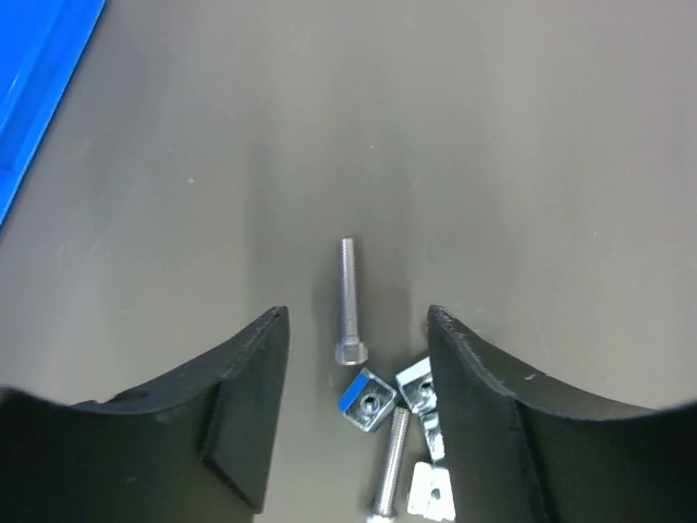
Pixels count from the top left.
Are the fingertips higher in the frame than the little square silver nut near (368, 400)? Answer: yes
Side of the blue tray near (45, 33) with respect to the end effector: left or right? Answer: left
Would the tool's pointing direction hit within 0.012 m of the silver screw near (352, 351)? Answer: no
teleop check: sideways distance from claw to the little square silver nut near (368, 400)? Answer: 0.005 m to the right
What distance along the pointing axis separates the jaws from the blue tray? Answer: approximately 0.078 m
